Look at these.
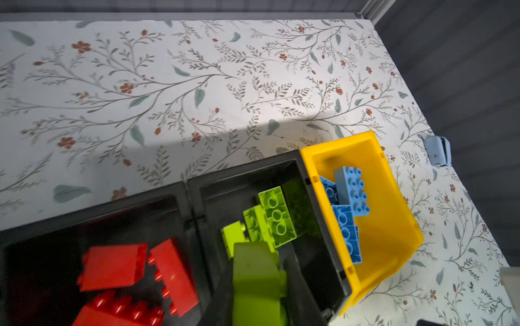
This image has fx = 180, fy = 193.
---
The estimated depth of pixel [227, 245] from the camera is 19.2 cm.
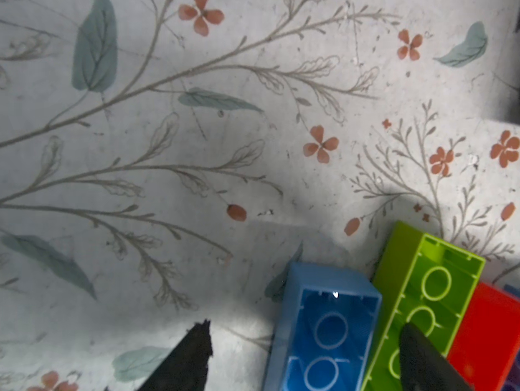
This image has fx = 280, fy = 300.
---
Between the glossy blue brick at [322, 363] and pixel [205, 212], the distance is 6.9 cm.
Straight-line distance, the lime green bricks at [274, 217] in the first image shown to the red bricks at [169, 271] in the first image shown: 12.4 cm.
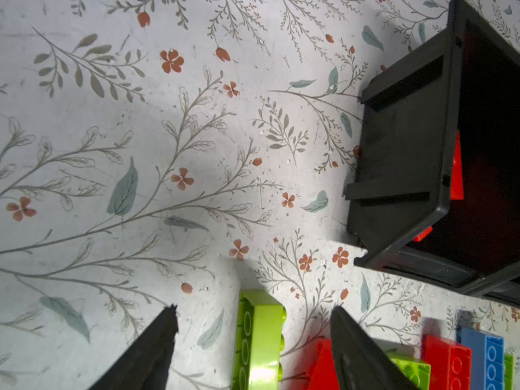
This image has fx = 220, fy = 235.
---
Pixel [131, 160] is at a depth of 13.8 cm.
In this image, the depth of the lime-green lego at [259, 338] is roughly 12.5 cm.
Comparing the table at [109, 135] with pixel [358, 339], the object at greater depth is the table at [109, 135].
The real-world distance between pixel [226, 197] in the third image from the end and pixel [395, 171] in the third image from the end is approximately 32.0 cm.
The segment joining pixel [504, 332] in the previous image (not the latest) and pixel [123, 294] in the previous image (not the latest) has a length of 14.5 cm.
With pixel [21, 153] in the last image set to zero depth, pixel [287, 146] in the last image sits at 6.6 cm.
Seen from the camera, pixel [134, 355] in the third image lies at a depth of 6.6 cm.
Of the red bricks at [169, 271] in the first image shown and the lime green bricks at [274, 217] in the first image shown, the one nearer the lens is the red bricks.
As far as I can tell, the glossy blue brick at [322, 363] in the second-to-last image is 10.6 cm from the camera.
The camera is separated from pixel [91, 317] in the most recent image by 12.3 cm.
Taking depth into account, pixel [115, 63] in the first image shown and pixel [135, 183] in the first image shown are 15.7 cm apart.
